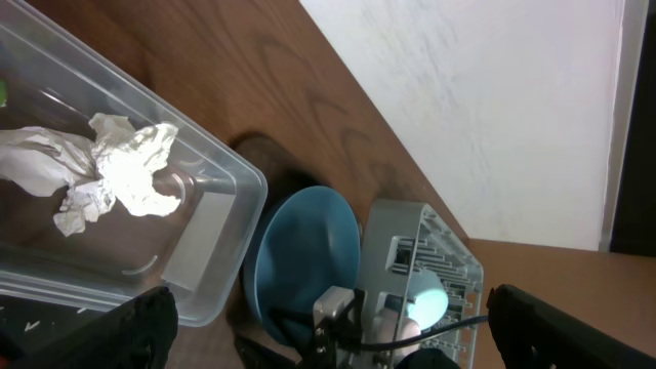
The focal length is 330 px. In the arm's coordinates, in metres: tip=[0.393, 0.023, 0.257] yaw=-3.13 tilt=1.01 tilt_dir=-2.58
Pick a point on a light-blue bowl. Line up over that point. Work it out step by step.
Light-blue bowl: at (301, 260)
Where the gripper would land: (51, 226)
Error right in the picture ≈ 0.281 m
Error up in the picture ≈ -0.072 m
Picture right, in the arm's axes = (cos(yaw), sin(yaw)) = (cos(-3.13), sin(-3.13)) = (-1.000, -0.012)
Picture up, in the arm's axes = (-sin(yaw), cos(yaw)) = (0.012, -1.000)
Move = error right × picture right + error up × picture up = 0.281 × (-1.000, -0.012) + (-0.072) × (0.012, -1.000) = (-0.282, 0.069) m
Target = tip + move = (0.393, 0.023) + (-0.282, 0.069) = (0.111, 0.092) m
Length of the move = √((-0.282)² + 0.069²) = 0.290 m
Lined up to begin with (within 0.02 m)? 0.290 ≥ 0.02, so no
